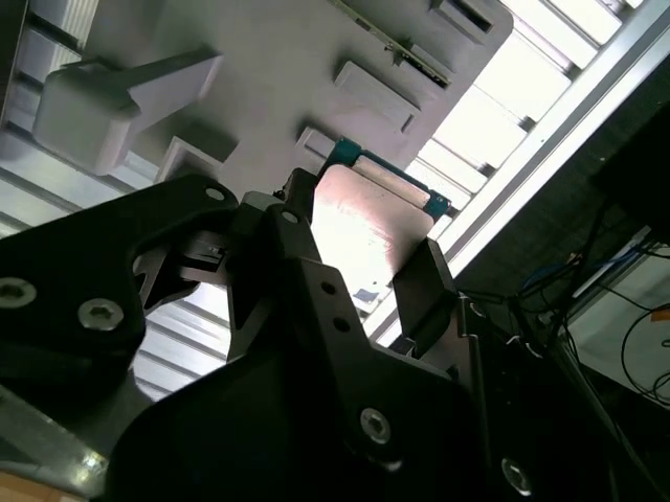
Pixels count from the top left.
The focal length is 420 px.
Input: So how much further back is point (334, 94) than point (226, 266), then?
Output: roughly 0.155 m
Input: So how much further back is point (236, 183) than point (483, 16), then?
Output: roughly 0.080 m
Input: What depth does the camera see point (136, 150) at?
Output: roughly 0.293 m
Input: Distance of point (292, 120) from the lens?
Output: roughly 0.278 m
